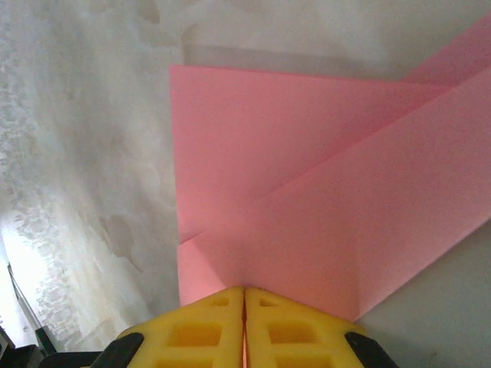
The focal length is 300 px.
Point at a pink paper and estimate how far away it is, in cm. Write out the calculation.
Location: (345, 233)
Edge pixels: (323, 163), (395, 290)
Size in the image = sqrt((395 - 323)^2 + (290 - 163)^2) = 146 px
True size ≈ 3.0 cm
Distance = focal length * true size / size in the image = 300 * 3.0 / 146 = 6.2 cm
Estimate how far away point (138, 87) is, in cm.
10.8
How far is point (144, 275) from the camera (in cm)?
14.6
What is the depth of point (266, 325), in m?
0.067
